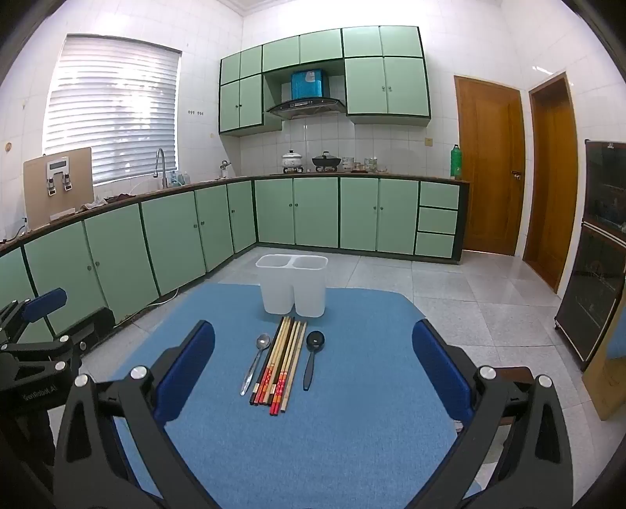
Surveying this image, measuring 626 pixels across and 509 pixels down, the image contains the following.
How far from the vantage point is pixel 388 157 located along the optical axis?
2372mm

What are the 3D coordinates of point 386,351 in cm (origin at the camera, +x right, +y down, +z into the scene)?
(13.6, 17.9, 41.0)

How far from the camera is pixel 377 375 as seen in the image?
1.164ft

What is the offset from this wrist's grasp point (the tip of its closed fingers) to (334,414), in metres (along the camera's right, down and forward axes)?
(0.029, 0.190, 0.161)

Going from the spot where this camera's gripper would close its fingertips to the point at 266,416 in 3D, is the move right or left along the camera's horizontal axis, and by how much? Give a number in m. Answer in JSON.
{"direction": "left", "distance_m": 0.069}

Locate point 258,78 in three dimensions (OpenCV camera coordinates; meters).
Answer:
(-0.605, -1.938, 2.059)

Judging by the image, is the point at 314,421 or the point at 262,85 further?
the point at 262,85

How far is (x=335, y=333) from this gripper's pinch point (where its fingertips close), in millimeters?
365

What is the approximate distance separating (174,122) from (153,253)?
142.1 cm

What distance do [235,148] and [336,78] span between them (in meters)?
1.541

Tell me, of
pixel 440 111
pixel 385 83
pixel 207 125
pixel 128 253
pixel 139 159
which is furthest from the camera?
pixel 207 125

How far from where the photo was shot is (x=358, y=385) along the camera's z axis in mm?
340

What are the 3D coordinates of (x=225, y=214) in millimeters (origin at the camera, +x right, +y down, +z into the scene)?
(-797, -371, 2044)

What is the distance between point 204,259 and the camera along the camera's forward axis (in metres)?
1.819

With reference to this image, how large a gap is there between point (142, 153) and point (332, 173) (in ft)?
5.813

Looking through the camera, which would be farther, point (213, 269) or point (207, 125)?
point (207, 125)

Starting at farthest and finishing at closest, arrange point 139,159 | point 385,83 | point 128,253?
point 385,83 → point 139,159 → point 128,253

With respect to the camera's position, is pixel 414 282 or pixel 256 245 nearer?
pixel 414 282

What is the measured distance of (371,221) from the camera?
2152 mm

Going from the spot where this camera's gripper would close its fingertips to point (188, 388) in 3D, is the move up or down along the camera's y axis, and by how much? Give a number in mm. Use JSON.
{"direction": "down", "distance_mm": 19}

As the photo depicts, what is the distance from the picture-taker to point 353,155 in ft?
8.154

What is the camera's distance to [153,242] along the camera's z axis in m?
1.361

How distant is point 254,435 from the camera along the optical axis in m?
0.252

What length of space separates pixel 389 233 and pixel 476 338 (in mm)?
1282

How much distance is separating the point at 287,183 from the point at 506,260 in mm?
2555

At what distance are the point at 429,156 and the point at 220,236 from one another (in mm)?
2255

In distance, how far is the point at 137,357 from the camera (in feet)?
1.188
